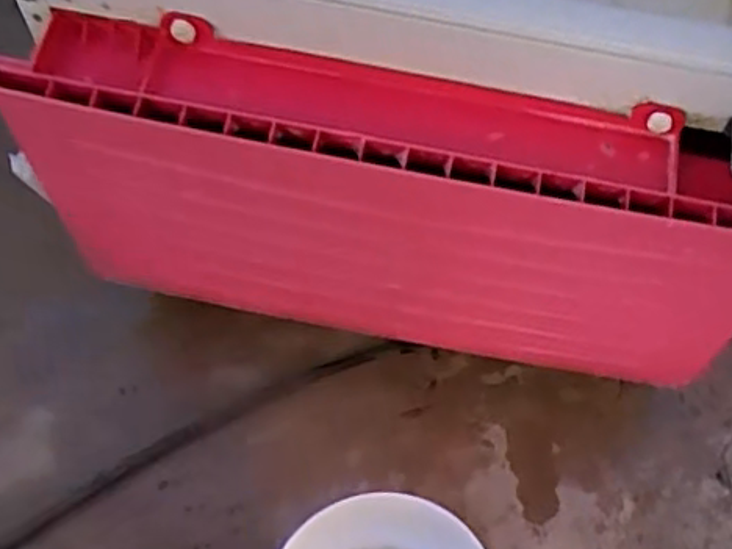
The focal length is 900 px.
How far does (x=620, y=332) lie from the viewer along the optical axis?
678mm

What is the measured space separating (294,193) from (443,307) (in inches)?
7.22

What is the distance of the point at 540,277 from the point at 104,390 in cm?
41.2

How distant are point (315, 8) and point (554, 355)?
351mm

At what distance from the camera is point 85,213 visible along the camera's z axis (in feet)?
2.32

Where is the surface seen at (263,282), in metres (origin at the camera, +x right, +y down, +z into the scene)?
(-0.081, 0.007, 0.733)

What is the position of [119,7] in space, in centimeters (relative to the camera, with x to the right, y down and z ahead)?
(-15.0, -16.3, 57.9)

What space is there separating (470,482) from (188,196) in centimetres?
34.6

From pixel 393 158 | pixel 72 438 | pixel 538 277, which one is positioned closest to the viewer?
pixel 393 158

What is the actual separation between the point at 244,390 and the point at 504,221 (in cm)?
34.7

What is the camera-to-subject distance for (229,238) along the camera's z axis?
26.92 inches

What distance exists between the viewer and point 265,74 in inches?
23.25

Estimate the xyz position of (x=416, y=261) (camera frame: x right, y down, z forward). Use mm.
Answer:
(38, -9, 651)

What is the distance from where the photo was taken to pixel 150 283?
2.583 ft

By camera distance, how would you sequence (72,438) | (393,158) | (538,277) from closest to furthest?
(393,158) < (538,277) < (72,438)

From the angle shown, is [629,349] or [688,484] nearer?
[629,349]

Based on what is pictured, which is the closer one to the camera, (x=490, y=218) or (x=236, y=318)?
(x=490, y=218)

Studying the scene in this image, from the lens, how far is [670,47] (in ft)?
1.78

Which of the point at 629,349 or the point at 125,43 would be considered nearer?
the point at 125,43

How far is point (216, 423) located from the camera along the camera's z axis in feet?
2.61

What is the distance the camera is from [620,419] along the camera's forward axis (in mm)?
824

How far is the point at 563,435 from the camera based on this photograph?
813 mm

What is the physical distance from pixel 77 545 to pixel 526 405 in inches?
16.15
